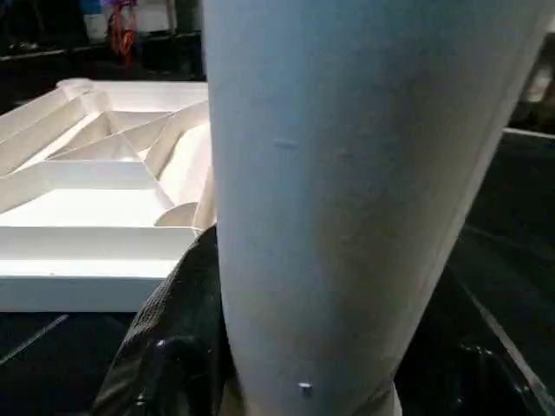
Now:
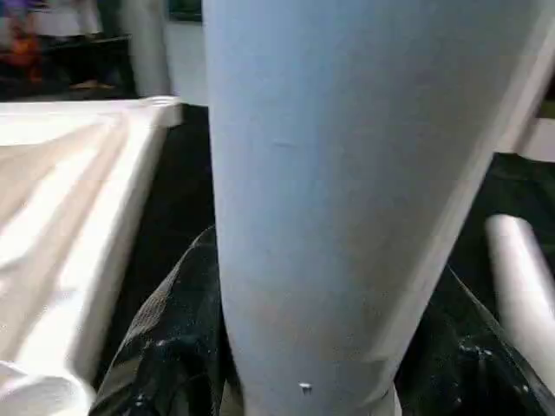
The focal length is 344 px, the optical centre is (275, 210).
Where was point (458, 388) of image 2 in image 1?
on the gripper
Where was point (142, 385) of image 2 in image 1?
on the gripper
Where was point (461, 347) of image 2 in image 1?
on the gripper
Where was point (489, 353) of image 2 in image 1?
on the gripper
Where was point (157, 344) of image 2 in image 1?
on the gripper
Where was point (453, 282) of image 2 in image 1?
on the gripper
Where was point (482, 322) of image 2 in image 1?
on the gripper
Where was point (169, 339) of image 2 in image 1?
on the gripper
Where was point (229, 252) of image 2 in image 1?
on the gripper
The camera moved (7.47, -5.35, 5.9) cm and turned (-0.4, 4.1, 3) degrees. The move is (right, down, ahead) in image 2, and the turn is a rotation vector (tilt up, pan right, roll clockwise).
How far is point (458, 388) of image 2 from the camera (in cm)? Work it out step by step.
Same point in image 1: it moves with the camera, so can't triangulate
Depth by eye ≈ 6.2 cm
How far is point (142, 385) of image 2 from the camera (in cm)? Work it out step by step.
Same point in image 1: it moves with the camera, so can't triangulate
Depth by eye ≈ 5.5 cm
